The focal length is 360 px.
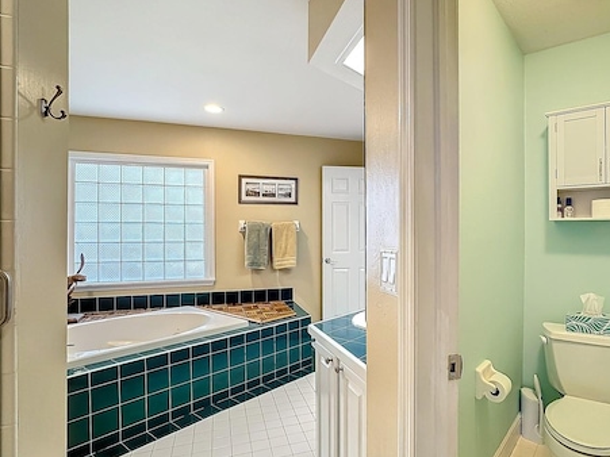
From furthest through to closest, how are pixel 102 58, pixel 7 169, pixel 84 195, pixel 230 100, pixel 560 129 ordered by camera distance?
pixel 84 195 > pixel 230 100 > pixel 102 58 > pixel 560 129 > pixel 7 169

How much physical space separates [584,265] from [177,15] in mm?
2582

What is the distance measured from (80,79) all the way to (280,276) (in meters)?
2.44

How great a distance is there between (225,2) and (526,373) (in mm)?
2620

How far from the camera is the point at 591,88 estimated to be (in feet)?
5.98

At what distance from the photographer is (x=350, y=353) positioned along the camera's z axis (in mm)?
1304

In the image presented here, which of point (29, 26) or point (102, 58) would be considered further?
point (102, 58)

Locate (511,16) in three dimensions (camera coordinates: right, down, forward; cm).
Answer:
(105, -107, 170)

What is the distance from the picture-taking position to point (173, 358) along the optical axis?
8.56 feet

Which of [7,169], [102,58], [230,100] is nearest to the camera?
[7,169]

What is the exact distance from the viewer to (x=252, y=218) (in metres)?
4.10

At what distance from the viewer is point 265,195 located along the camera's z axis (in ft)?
13.5

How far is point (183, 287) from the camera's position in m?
3.89

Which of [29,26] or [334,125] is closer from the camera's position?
[29,26]

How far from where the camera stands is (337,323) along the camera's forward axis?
1772mm

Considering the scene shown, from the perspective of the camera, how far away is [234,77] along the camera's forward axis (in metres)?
2.68

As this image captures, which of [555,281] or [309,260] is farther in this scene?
[309,260]

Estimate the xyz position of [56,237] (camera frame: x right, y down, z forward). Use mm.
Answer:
(-905, 34, 1486)

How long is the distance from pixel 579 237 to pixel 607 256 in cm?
17

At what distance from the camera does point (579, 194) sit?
189cm

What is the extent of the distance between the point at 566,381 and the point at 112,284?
3772 millimetres

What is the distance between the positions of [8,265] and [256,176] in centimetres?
301

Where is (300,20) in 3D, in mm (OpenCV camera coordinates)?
(-6, -1084, 1919)
